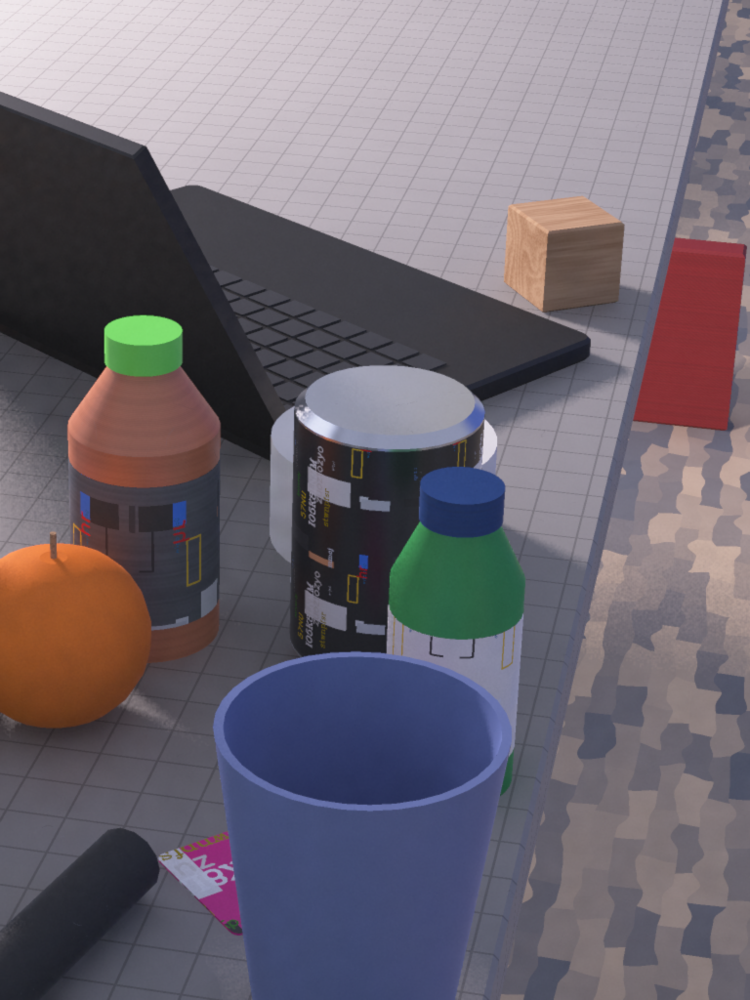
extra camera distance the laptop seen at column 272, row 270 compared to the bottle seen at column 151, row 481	16 in
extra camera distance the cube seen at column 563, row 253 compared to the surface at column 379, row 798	21 in
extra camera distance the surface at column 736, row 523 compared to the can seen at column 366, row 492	81 in
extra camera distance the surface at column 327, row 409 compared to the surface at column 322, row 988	8 in
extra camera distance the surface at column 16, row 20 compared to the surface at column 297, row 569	33 in
